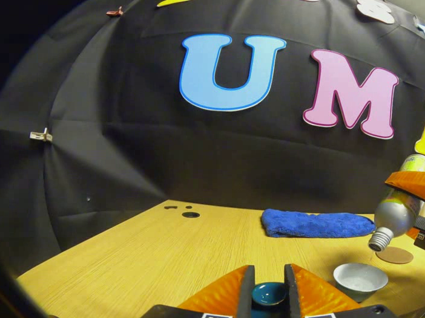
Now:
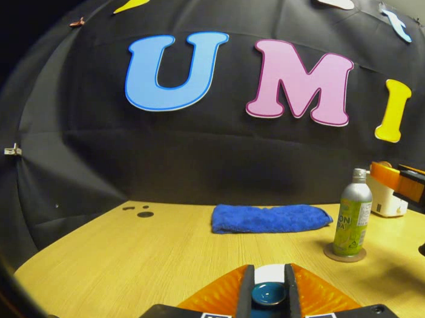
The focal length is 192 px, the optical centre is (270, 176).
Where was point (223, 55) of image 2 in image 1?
[281, 61]
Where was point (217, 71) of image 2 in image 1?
[276, 76]
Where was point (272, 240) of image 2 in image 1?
[327, 244]
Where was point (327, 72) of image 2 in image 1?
[376, 86]
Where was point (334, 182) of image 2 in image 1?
[376, 193]
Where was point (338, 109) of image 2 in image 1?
[385, 122]
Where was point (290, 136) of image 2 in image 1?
[340, 145]
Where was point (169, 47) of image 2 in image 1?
[227, 47]
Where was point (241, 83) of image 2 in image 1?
[297, 90]
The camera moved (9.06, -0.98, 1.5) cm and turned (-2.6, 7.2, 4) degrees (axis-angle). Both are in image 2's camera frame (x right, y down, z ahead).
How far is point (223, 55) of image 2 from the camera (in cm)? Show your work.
Match in image 1: (281, 61)
Lens distortion: too large to triangulate
Estimated depth ~ 48.4 cm
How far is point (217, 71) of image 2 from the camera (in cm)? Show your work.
Match in image 1: (276, 76)
Lens distortion: too large to triangulate
Estimated depth ~ 49.9 cm
